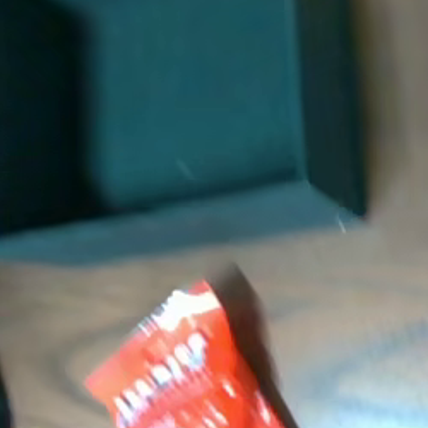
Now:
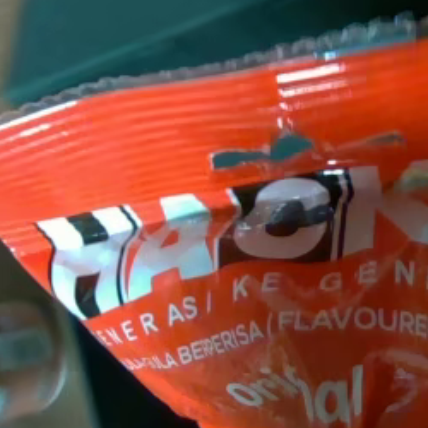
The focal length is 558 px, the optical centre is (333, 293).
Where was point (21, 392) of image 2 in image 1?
out of view
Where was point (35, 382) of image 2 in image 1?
out of view
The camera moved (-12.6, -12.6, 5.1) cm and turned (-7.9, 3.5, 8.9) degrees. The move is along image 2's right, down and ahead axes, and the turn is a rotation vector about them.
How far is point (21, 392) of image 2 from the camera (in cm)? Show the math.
In image 1: out of view, so can't triangulate
Depth by eye ≈ 29.9 cm
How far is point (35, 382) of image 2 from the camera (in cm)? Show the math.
In image 1: out of view, so can't triangulate
Depth by eye ≈ 30.7 cm
